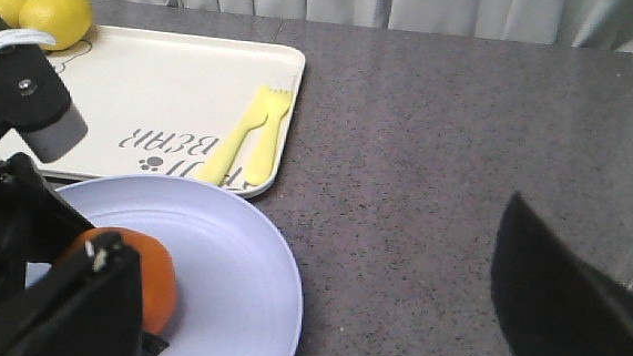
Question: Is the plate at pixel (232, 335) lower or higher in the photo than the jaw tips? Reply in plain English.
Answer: The plate at pixel (232, 335) is lower in the photo.

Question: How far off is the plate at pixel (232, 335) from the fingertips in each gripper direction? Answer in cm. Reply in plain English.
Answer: Looks like 4.6 cm to the left, 17.0 cm down and 16.7 cm forward.

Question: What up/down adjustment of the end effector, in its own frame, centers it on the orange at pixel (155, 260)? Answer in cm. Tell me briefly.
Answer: It's 11.6 cm down in the gripper's frame.

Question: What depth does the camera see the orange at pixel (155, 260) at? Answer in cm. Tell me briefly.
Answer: Approximately 31.4 cm.

